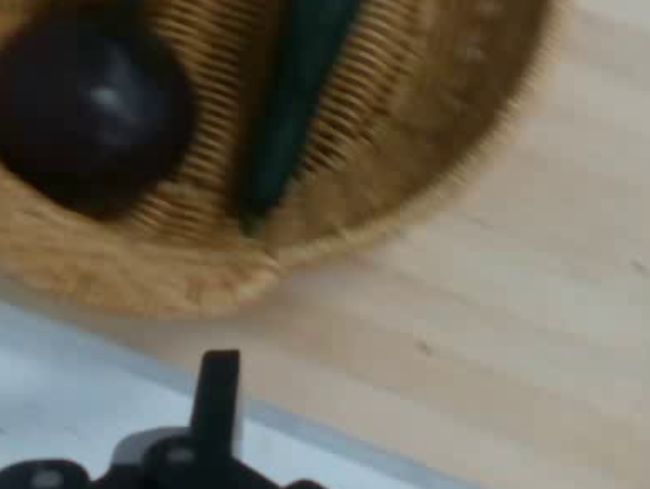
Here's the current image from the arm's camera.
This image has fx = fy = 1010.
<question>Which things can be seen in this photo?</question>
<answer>basket, dark round object, long dark green object, black gripper, tabletop</answer>
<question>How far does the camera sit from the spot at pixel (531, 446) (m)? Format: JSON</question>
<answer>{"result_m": 0.433}</answer>
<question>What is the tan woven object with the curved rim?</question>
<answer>a basket</answer>
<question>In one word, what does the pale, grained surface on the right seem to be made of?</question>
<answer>wood</answer>
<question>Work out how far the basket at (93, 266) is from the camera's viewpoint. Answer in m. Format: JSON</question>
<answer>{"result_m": 0.377}</answer>
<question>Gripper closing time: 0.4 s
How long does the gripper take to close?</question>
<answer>0.4 s</answer>
